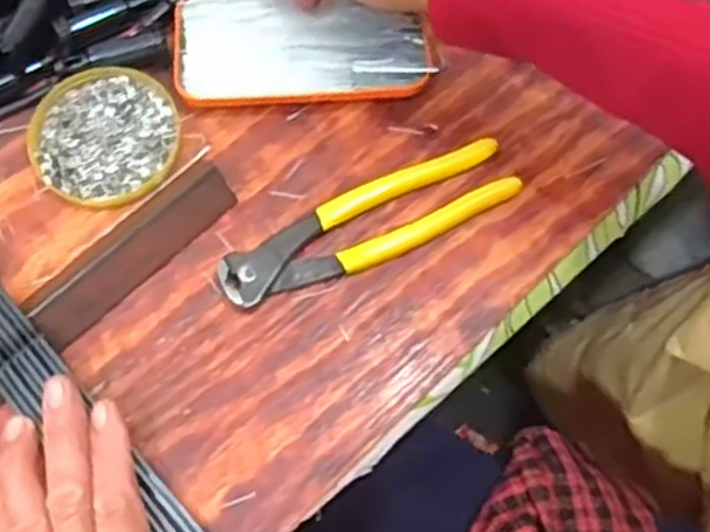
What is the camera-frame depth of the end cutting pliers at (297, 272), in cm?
44.2
